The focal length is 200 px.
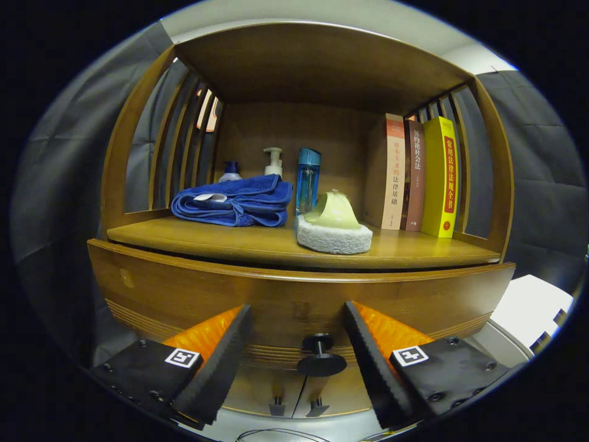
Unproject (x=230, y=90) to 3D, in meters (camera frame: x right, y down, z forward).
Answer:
(-0.174, -0.409, 0.414)

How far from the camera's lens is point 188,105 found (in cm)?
31.3

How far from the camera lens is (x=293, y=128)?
1.666 ft

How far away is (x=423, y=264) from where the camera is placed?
17.0cm

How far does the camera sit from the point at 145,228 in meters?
0.21

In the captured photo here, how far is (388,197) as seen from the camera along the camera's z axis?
1.180 feet

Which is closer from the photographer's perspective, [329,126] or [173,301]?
[173,301]

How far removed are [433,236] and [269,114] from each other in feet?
1.78

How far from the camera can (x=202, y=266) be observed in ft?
0.48

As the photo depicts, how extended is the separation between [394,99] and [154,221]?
2.063 ft

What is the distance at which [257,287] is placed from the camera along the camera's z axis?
142 mm

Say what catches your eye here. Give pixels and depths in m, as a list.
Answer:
- tabletop [243, 242]: 0.198 m
- drawer [291, 300]: 0.142 m

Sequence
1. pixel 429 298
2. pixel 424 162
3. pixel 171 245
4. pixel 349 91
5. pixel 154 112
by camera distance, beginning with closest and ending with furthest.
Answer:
pixel 429 298, pixel 171 245, pixel 424 162, pixel 349 91, pixel 154 112

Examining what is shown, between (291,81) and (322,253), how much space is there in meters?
0.47

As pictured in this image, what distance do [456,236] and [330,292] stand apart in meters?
0.32

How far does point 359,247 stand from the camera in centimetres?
18.5

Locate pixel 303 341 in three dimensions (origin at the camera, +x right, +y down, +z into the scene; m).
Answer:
(0.007, 0.117, 0.142)

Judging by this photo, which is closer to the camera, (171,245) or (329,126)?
(171,245)
